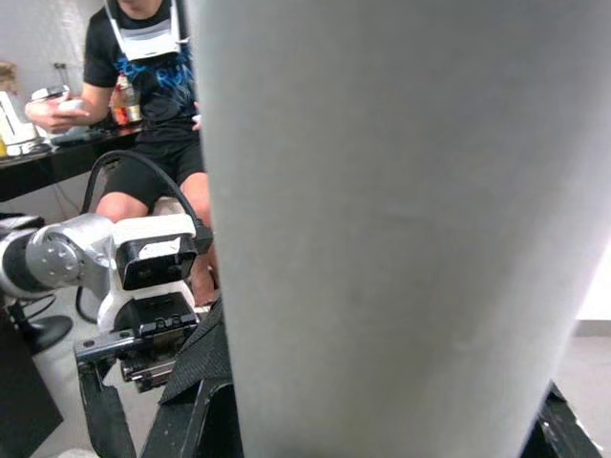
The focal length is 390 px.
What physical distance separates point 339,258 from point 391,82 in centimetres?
2.2

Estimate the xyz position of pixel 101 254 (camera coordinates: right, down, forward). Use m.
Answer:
(-0.159, 0.023, 0.301)

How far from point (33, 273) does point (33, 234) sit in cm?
3.4

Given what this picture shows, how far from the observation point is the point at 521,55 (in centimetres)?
4.1

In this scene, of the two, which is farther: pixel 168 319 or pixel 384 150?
pixel 168 319

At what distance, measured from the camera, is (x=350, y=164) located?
4.5 centimetres

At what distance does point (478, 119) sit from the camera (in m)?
0.043

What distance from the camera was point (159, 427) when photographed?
0.202 feet

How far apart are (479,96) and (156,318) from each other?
25.1cm

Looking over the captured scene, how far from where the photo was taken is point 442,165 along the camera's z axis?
44 mm

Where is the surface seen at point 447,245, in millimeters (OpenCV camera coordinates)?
(17, 2, 46)

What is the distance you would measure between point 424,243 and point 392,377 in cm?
2.1

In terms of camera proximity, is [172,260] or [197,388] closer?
[197,388]

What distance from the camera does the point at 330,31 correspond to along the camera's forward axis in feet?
0.137

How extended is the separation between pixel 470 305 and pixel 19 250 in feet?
1.238

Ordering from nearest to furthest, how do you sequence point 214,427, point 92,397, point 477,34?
1. point 477,34
2. point 214,427
3. point 92,397

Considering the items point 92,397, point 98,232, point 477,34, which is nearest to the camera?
point 477,34

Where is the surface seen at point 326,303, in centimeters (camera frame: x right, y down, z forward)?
(0.3, 1.0, 5.2)

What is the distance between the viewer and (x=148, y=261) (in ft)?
0.775

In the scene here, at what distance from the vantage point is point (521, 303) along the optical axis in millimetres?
50

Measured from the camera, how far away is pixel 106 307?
0.850 feet

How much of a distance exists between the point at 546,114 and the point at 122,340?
0.823 ft

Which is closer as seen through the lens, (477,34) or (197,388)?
(477,34)
